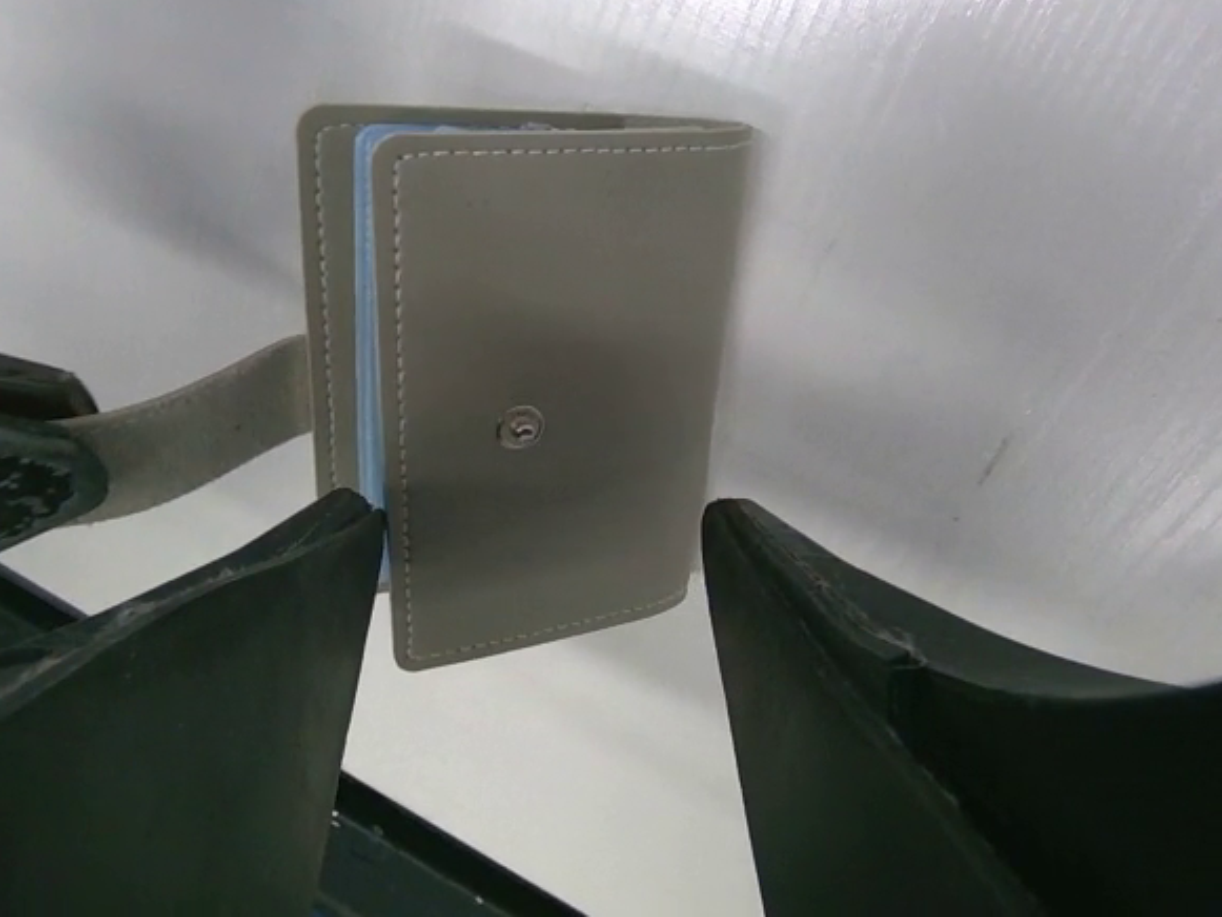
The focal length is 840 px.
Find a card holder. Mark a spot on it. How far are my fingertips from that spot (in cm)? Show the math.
Where the fingertips would meet: at (541, 520), depth ≈ 14.9 cm
Card holder: at (526, 316), depth ≈ 14.6 cm
Forward = object depth - fingertip depth = 14.6 - 14.9 = -0.3 cm
Right of the fingertips ≈ -0.2 cm
Down from the fingertips ≈ -3.6 cm
Total distance = √(forward² + right² + down²) = √((-0.3)² + (-0.2)² + (-3.6)²) = 3.6 cm
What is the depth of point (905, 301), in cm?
16.8
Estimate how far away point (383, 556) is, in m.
0.152
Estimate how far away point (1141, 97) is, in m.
0.144
